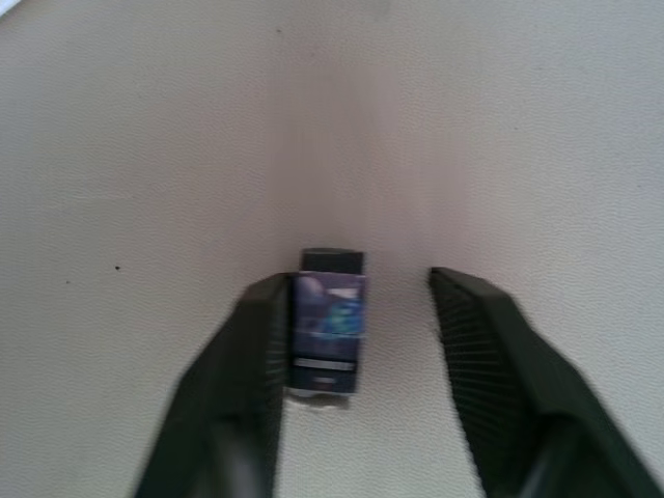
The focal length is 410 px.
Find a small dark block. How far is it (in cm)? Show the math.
Position in the image: (329, 315)
Edge pixels: (324, 394), (328, 249)
Apparent span = √((328 − 324)² + (394 − 249)²) = 145 px
True span ≈ 3.3 cm
Depth = focal length × true span / apparent span = 410 × 3.3 / 145 = 9.3 cm
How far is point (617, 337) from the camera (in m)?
0.100
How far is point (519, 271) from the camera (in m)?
0.100
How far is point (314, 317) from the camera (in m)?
0.090
